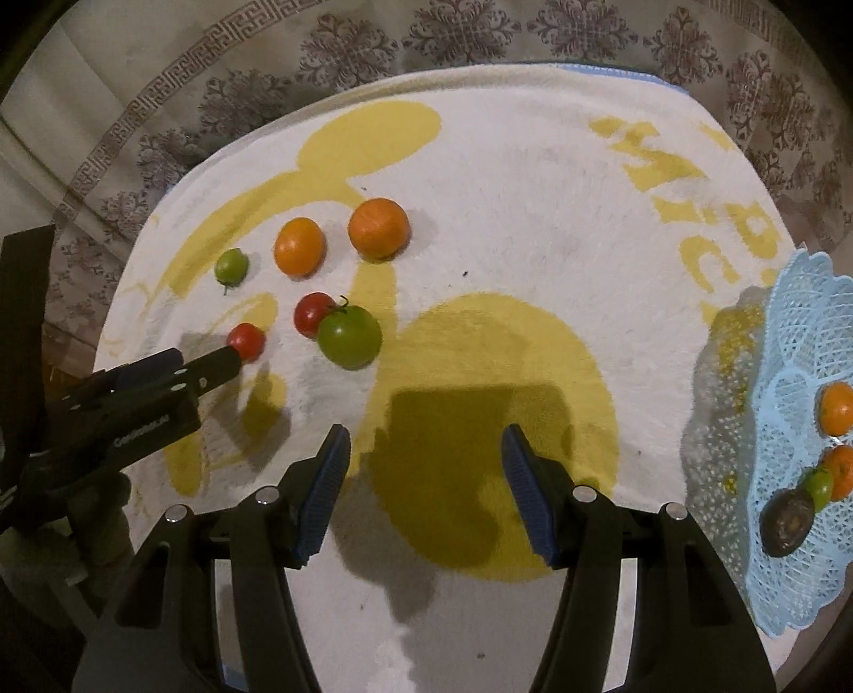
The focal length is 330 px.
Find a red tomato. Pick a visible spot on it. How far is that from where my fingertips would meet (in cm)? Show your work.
Where the fingertips would meet: at (425, 439), depth ≈ 12.9 cm
Red tomato: at (312, 306), depth ≈ 18.5 cm
Ahead = object depth - fingertip depth = 18.5 - 12.9 = 5.6 cm
Right of the fingertips ≈ -6.6 cm
Down from the fingertips ≈ -6.1 cm
Distance = √(ahead² + right² + down²) = √(5.6² + (-6.6)² + (-6.1)²) = 10.6 cm
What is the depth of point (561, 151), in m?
0.193
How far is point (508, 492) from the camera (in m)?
0.145
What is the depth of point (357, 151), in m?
0.254
